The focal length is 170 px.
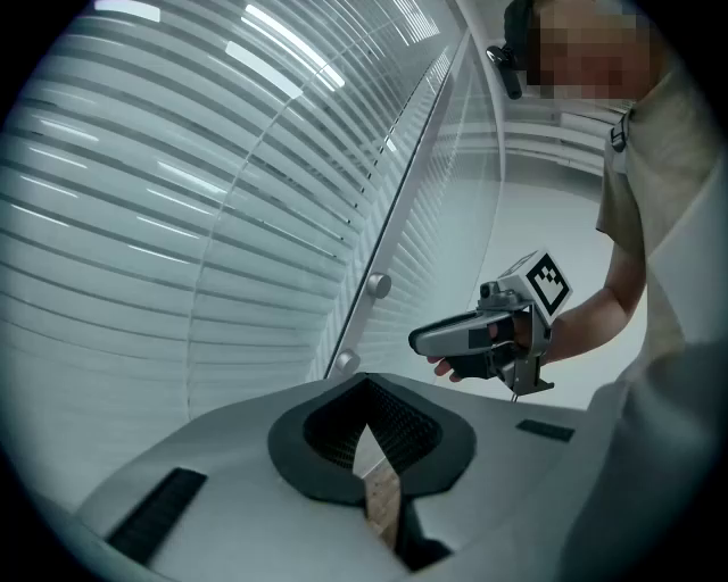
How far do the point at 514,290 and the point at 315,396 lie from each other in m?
0.207

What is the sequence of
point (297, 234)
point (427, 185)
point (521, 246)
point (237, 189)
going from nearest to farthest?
point (237, 189)
point (297, 234)
point (427, 185)
point (521, 246)

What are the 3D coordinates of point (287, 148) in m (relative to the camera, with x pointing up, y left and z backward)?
(0.129, 0.069, -0.120)

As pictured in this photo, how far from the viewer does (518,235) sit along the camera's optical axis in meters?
1.108

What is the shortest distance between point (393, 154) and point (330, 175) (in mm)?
109

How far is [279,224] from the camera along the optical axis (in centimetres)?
14.3

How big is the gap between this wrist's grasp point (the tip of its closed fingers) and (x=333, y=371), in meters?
0.134

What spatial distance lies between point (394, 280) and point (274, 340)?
0.654 feet

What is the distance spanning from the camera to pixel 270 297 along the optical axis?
0.159 metres

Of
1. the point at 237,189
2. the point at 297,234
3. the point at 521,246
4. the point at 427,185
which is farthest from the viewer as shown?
the point at 521,246

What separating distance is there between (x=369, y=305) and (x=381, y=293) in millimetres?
24

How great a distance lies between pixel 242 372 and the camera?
0.488 ft

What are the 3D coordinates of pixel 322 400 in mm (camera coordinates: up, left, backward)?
(-50, 19, -70)

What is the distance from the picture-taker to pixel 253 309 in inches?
5.85

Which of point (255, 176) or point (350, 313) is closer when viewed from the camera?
point (255, 176)

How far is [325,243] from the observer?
0.188 metres

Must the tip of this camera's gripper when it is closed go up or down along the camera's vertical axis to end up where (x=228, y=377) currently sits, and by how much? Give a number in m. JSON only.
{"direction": "down", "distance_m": 0.035}

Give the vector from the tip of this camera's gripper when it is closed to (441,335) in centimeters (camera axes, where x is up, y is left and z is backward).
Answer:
(0.8, -7.0, -5.1)

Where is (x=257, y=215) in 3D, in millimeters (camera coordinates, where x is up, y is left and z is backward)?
(65, 91, -126)

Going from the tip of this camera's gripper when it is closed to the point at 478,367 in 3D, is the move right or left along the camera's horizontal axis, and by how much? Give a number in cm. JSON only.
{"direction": "right", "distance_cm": 14.0}

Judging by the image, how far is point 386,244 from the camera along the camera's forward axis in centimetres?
22.7

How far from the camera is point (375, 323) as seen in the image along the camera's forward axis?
0.939 feet

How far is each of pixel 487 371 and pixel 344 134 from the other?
0.332 meters

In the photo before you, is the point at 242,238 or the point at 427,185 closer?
the point at 242,238

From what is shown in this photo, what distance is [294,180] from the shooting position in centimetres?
13.7

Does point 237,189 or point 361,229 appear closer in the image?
point 237,189

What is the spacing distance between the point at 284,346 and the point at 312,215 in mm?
148
